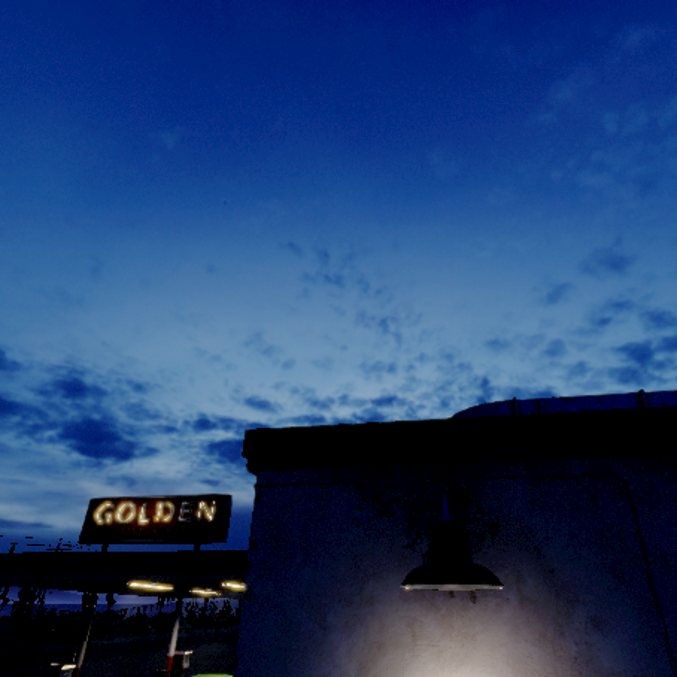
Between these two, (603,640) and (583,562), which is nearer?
(603,640)

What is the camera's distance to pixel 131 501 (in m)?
17.5

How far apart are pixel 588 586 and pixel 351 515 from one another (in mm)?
1317

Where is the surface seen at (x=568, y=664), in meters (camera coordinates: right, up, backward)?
(1.13, -1.61, -2.27)

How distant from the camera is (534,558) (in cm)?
253

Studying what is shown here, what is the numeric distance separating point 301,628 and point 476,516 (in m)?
1.15

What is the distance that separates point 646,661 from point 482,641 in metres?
0.76

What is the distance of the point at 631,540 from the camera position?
247 centimetres

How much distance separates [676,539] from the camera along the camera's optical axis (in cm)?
243

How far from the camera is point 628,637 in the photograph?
227 centimetres

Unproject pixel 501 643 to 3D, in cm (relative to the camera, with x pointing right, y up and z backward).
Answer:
(83, -156, -238)

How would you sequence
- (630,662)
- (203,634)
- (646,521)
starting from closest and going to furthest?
(630,662) → (646,521) → (203,634)

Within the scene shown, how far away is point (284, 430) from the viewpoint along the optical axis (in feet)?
10.4

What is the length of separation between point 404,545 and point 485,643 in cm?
61

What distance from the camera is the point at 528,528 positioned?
8.57 ft

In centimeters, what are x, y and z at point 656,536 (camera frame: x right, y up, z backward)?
(169, -106, -245)

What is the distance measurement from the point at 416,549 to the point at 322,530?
0.57m

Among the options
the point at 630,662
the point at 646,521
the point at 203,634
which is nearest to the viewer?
the point at 630,662

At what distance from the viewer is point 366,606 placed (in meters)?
2.60

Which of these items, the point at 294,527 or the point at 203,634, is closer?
the point at 294,527

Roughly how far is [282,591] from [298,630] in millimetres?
219

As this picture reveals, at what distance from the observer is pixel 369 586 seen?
104 inches

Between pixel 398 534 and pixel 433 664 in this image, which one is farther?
pixel 398 534
